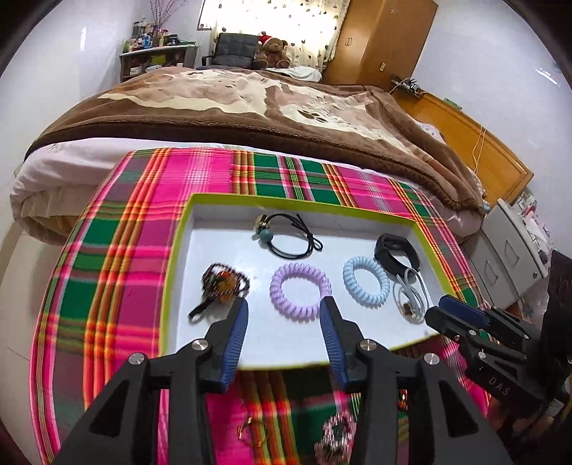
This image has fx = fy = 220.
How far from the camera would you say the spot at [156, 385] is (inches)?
2.4 in
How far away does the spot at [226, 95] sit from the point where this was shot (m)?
0.691 m
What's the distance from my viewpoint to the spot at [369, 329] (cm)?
18.0 cm
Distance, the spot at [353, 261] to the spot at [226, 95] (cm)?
82.0 cm
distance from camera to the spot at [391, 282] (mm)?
222 mm
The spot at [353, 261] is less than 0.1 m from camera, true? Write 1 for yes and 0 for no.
0
